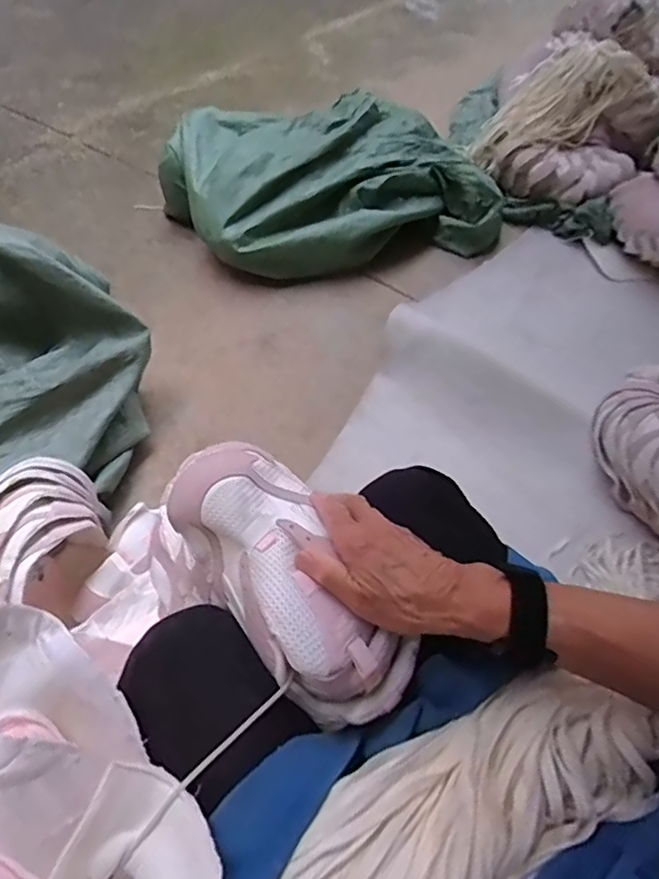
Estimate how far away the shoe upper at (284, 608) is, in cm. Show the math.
Edges: (195, 452), (383, 716)
Physical size ≈ 26.3 cm
Size in pixels = √((383 − 195)² + (716 − 452)²) = 324 px
Focal length ≈ 570 px
Depth = focal length × physical size / size in pixels = 570 × 26.3 / 324 = 46.3 cm
